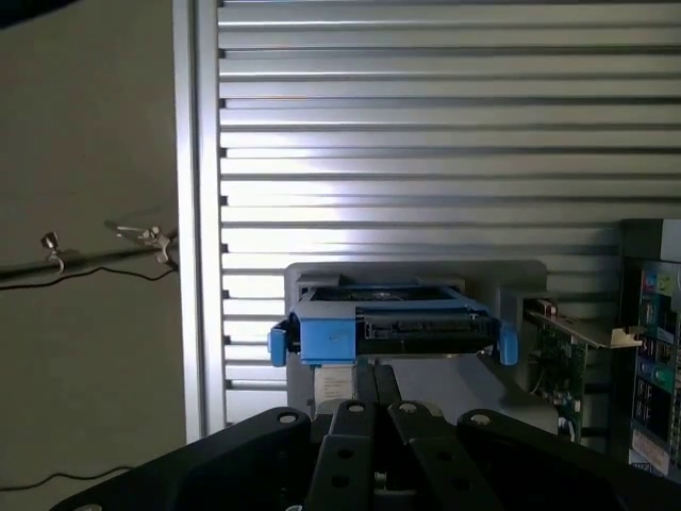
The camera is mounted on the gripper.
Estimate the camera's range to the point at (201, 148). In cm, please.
The point at (201, 148) sits about 35.5 centimetres away.
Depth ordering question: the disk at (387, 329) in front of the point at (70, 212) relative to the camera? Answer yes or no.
yes
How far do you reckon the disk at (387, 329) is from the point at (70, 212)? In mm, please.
Close to 1389 millimetres.
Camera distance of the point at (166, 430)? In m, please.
About 1.294 metres from the camera.
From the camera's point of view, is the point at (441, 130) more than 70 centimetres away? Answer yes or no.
no
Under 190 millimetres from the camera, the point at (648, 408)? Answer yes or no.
no
